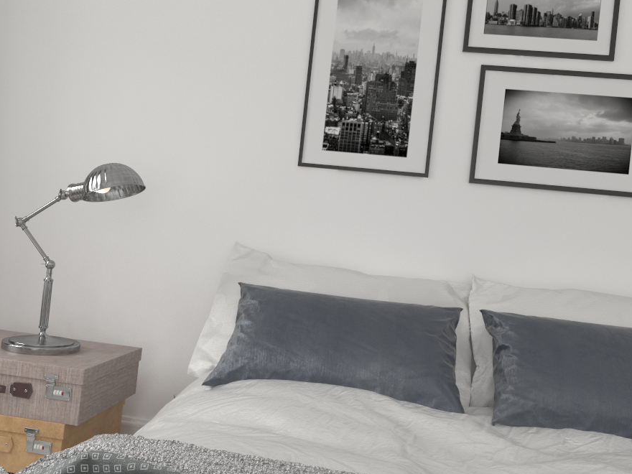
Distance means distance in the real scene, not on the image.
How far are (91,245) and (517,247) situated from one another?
1818mm

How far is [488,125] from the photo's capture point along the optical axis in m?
2.63

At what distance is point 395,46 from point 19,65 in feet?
5.50

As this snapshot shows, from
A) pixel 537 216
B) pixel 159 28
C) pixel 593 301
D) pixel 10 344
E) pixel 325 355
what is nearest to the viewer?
pixel 325 355

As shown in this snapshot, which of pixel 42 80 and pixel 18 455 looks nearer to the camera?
pixel 18 455

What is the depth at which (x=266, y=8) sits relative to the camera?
9.01 feet

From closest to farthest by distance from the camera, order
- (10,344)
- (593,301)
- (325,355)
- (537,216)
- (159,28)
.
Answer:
1. (325,355)
2. (10,344)
3. (593,301)
4. (537,216)
5. (159,28)

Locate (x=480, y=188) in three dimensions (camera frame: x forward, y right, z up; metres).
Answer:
(2.64, 0.67, 0.20)

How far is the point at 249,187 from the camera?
2.73 m

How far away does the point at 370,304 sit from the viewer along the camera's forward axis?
7.22ft

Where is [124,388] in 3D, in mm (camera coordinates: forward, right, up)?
(2405, -731, -580)

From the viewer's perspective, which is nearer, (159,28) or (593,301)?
(593,301)

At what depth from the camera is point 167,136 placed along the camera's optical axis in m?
2.77

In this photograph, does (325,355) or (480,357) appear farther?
(480,357)

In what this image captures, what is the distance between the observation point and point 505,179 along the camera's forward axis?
2.62 metres

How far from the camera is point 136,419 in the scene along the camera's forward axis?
273 cm

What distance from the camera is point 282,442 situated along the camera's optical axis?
1524mm

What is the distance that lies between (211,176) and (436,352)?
126 centimetres

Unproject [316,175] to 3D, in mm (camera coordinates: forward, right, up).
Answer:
(2703, 1, 260)

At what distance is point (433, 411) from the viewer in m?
1.91

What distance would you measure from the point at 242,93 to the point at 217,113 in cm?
14

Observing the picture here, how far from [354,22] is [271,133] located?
578 millimetres

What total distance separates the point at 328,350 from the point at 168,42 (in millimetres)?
1591
